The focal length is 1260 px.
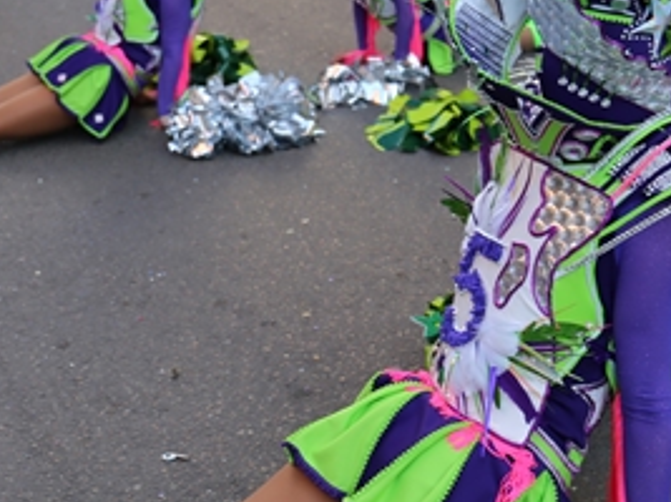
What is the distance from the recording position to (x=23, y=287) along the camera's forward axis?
435cm

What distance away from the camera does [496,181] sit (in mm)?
2321

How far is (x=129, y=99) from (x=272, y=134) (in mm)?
704

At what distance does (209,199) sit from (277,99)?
2.45 feet

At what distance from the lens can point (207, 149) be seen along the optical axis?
5421 mm

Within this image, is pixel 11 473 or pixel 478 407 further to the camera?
pixel 11 473

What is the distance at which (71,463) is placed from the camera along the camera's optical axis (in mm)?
3231

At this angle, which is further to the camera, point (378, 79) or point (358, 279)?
point (378, 79)

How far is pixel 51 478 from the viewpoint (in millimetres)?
3175

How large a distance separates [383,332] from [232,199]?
4.68 feet

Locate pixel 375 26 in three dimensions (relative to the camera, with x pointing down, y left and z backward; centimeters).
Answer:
(-115, -21, -643)

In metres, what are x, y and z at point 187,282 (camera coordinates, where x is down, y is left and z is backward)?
(0.10, 0.48, -4.26)

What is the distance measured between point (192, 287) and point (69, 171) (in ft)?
4.73

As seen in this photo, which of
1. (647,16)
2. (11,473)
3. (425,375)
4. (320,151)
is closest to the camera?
(647,16)

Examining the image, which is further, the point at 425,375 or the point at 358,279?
the point at 358,279

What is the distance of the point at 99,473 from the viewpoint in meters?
3.17

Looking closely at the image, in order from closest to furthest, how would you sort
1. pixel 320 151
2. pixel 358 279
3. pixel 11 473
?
pixel 11 473
pixel 358 279
pixel 320 151

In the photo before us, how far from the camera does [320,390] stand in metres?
3.45

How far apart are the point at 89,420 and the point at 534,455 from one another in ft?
5.13

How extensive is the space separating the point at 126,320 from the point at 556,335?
6.97 feet

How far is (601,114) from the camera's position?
2051mm

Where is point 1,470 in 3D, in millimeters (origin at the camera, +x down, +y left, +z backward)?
(532, 804, -3234)

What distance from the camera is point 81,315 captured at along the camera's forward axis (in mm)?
4085
